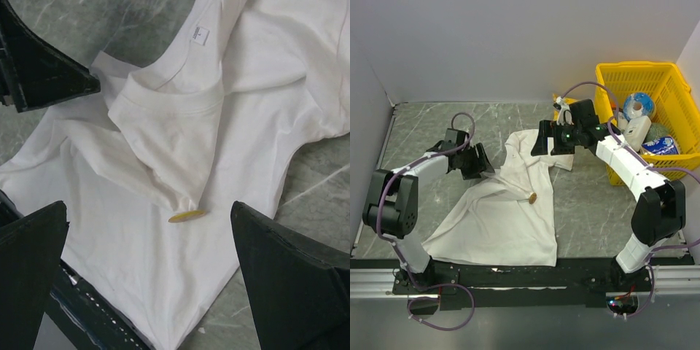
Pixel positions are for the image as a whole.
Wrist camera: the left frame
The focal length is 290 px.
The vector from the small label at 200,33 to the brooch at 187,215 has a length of 18.5 cm.
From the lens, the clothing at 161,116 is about 29.5 cm away.
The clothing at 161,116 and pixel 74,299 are 36.6 cm apart.
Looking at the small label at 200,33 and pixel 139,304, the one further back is pixel 139,304.
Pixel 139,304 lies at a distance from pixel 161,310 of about 4.2 cm.
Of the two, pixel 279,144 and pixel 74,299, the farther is pixel 74,299.
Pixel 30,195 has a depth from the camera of 49.6 cm.
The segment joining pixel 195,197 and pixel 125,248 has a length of 14.7 cm.
